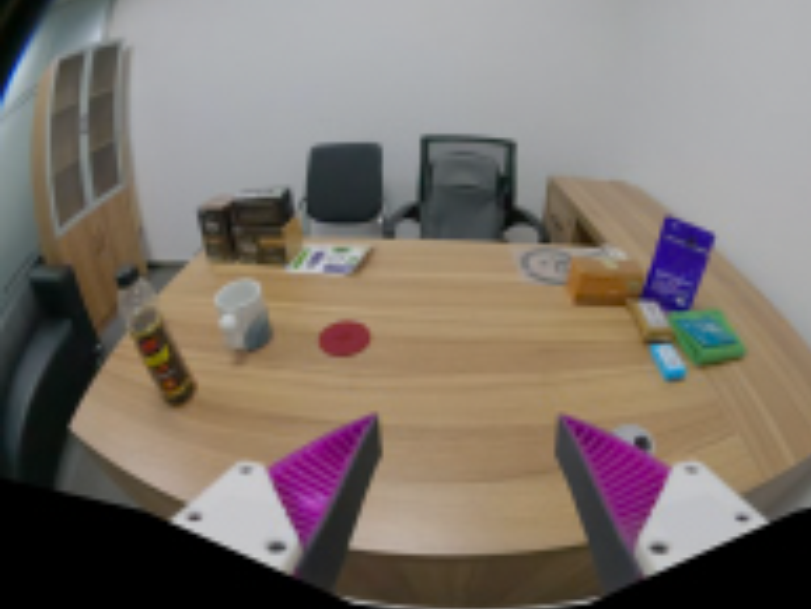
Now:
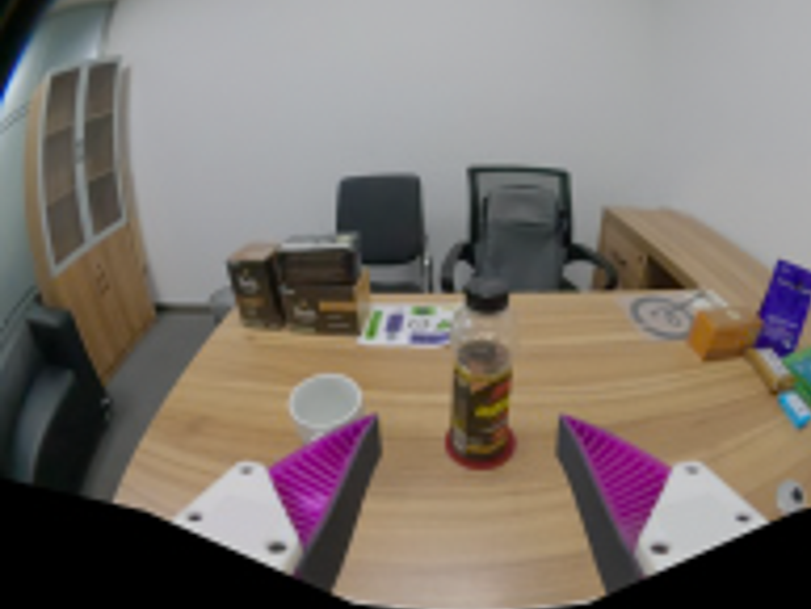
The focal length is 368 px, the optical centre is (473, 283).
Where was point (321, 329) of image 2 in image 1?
[261, 261]
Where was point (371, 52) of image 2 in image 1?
[344, 33]
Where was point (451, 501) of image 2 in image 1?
[309, 374]
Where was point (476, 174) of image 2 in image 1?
[428, 143]
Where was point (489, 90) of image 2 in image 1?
[449, 66]
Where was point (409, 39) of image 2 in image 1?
[378, 21]
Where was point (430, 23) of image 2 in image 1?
[398, 6]
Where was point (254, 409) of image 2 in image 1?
[202, 314]
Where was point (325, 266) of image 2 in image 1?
[264, 211]
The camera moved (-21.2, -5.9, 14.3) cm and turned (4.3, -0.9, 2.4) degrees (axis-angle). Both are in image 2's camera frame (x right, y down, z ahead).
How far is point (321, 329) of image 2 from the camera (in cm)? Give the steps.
Match in image 1: (261, 261)
Lens distortion: too large to triangulate
Depth ≈ 63.3 cm
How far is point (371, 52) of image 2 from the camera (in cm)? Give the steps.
Match in image 1: (344, 33)
Lens distortion: too large to triangulate
Depth ≈ 141.9 cm
